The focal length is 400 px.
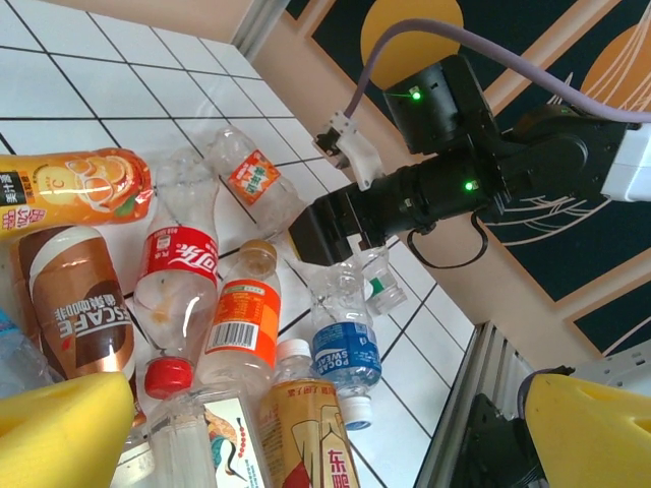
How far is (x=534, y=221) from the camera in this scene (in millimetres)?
671

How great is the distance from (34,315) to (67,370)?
4.0 cm

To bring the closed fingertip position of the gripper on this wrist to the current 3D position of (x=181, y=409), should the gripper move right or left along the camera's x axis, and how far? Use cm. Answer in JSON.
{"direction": "left", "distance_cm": 9.0}

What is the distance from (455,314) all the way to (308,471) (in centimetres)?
47.1

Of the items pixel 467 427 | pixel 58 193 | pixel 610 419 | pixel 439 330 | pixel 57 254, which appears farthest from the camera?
pixel 439 330

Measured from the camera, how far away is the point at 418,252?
734 millimetres

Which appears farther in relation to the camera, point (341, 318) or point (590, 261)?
point (590, 261)

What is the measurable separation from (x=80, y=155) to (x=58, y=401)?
0.286 m

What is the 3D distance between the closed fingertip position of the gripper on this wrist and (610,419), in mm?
54

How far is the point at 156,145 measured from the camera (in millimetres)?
461

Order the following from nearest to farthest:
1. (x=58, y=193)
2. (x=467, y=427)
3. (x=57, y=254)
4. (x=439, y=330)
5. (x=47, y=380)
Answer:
(x=47, y=380)
(x=57, y=254)
(x=58, y=193)
(x=467, y=427)
(x=439, y=330)

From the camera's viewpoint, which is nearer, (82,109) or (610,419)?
(610,419)

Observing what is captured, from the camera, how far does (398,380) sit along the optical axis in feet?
1.564

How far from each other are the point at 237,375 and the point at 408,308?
35.6cm

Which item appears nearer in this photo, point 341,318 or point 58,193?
point 58,193

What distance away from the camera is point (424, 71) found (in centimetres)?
30.6

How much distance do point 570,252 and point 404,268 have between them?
276 millimetres

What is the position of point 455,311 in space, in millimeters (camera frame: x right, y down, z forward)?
(223, 111, 682)

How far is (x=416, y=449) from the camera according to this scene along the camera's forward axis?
1.399ft

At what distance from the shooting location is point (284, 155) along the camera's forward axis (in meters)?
0.639

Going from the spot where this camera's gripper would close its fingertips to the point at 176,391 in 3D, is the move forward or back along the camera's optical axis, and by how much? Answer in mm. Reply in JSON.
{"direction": "forward", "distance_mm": 170}

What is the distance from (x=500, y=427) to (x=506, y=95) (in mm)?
495

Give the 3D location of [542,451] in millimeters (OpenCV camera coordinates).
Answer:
(49, 46, 88)

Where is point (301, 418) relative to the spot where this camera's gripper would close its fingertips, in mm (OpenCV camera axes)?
(-17, 90, 196)

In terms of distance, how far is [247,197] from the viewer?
480 millimetres

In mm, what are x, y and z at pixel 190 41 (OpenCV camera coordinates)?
(-225, -348, 677)

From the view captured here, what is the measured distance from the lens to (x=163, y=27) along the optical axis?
65.1 centimetres
